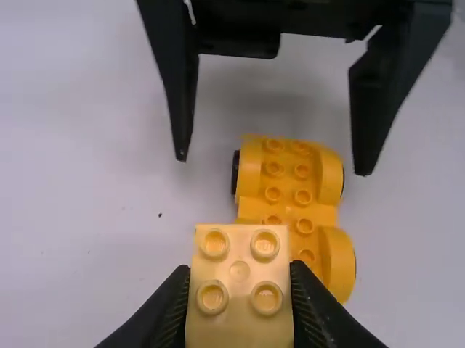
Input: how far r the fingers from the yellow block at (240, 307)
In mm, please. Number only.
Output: 13
